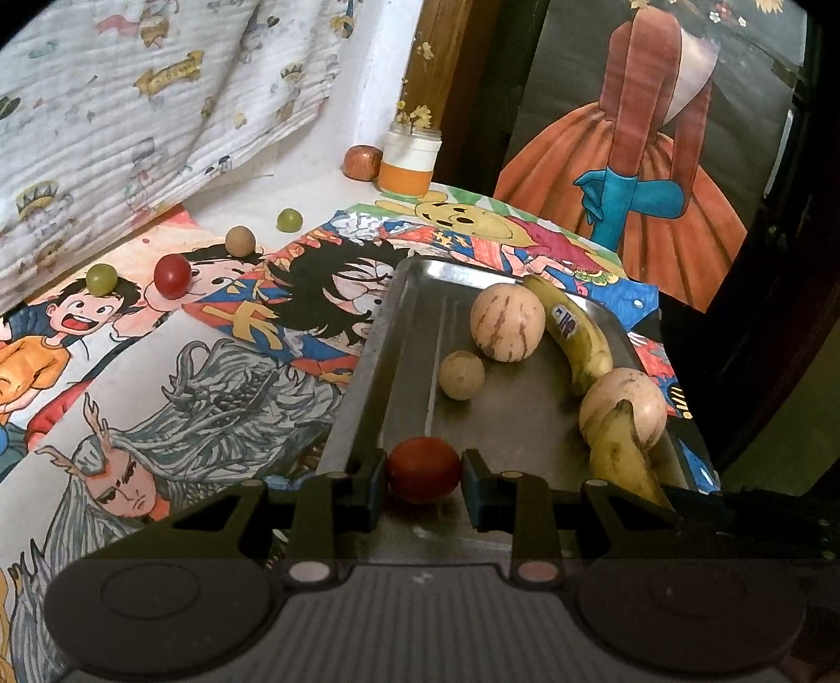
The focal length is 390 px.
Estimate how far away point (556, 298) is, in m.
0.30
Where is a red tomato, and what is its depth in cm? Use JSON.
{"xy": [423, 471], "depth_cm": 14.4}
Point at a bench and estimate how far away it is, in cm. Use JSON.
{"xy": [325, 174], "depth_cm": 56.2}
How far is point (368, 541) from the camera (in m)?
0.14
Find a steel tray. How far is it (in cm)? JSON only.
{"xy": [378, 337], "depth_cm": 23.7}
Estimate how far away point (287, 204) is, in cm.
42.9
